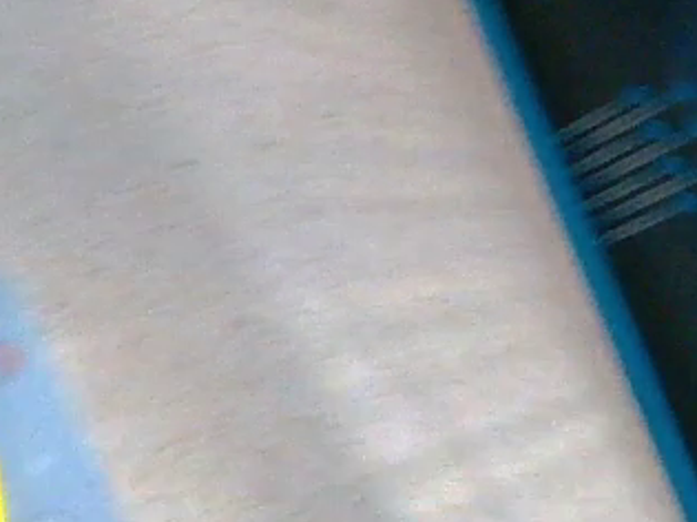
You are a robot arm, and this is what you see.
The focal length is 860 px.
- depth from camera for the spot at (51, 71)
Reply in plain English.
- The spot at (51, 71) lies at roughly 44.8 centimeters from the camera.
- What's the distance from my viewpoint to the spot at (297, 262)? Reply in plain English.
- The camera is separated from the spot at (297, 262) by 52.0 centimeters.
- depth from camera for the spot at (412, 133)
Reply in plain English.
- Measured from the camera, the spot at (412, 133) is 65.9 centimeters away.
- Depth to the spot at (669, 312), please. Reply in plain English.
- The camera's distance to the spot at (669, 312) comes out to 77.5 centimeters.
